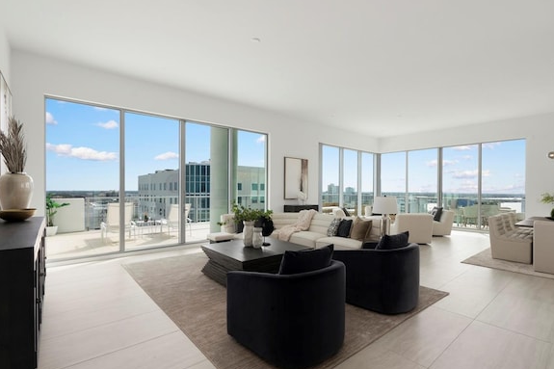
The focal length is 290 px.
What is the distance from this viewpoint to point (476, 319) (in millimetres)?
2704

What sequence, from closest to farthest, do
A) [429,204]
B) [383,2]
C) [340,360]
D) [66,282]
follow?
[340,360], [383,2], [66,282], [429,204]

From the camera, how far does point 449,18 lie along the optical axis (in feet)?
10.5

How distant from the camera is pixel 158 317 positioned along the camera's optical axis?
2.88 meters

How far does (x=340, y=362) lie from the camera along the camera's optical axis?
2048 millimetres

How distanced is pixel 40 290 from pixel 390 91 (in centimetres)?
601

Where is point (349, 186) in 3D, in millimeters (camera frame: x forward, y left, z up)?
(9676, -2464, -65)

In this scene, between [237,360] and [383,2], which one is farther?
[383,2]

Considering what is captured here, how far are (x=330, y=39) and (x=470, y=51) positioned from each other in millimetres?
2022

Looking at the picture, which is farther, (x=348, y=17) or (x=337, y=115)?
(x=337, y=115)

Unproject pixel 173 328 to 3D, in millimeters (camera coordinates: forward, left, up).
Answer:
(2659, 937, -1309)

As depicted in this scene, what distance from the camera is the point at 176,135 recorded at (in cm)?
607

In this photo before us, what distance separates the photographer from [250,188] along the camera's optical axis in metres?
7.15

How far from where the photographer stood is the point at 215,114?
642 cm

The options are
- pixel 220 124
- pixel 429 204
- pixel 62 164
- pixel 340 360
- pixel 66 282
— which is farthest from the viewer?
pixel 429 204

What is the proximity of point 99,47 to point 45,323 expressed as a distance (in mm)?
3513

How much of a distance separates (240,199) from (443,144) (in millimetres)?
6586

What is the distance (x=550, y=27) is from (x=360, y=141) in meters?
6.62

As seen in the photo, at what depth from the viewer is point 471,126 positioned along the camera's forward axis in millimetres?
8254

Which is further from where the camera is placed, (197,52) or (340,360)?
(197,52)

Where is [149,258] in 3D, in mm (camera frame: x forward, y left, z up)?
(5137, 2222, -1301)

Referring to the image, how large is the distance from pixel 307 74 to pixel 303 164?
11.2 feet

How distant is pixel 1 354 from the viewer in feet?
5.19
